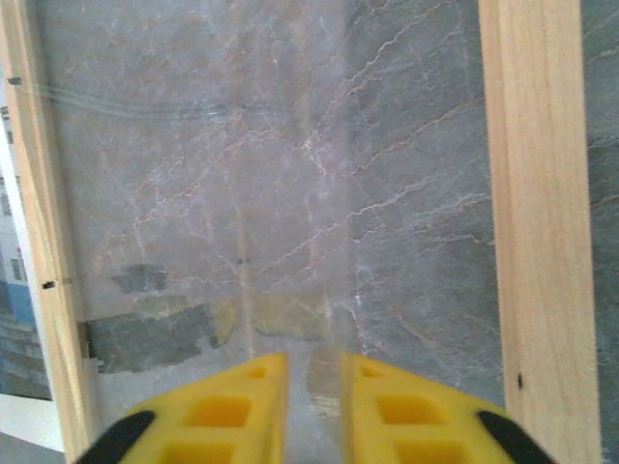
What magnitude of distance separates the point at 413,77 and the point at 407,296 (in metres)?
0.084

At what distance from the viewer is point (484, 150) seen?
130mm

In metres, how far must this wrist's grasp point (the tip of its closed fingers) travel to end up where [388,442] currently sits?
0.038

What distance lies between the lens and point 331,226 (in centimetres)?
16.7

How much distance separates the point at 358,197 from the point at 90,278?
9.34 inches

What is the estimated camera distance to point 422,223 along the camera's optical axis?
14.5 cm

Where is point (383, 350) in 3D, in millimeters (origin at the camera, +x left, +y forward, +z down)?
(-30, 161, 52)

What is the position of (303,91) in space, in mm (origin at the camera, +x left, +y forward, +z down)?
(5, 167, -61)

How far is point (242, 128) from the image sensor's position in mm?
188

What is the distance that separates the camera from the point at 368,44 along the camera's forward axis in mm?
148

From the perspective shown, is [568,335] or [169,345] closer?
[568,335]

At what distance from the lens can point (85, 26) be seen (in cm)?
25.1

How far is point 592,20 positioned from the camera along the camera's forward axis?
11.0 cm

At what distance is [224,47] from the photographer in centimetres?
18.8

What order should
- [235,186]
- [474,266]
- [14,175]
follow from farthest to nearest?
[14,175], [235,186], [474,266]

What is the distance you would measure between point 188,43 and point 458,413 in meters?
0.211

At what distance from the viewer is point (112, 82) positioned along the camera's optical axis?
0.797ft

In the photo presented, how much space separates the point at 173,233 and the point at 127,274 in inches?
2.45

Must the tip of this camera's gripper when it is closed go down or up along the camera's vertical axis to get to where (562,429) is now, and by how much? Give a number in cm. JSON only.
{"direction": "down", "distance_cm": 2.2}

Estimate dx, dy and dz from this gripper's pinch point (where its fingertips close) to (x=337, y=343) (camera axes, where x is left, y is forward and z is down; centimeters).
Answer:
(-1.0, 8.0, 1.7)

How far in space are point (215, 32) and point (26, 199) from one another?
20.0 cm

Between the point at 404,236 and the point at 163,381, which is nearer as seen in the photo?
the point at 404,236

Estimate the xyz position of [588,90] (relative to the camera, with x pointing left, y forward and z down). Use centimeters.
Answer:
(-8.3, 11.3, -4.2)

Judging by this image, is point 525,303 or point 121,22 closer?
point 525,303

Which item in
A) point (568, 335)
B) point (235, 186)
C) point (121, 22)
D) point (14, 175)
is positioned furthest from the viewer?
point (14, 175)

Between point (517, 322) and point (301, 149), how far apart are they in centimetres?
11.0

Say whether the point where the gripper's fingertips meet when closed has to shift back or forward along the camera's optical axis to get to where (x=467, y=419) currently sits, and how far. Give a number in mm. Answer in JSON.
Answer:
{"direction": "back", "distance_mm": 32}
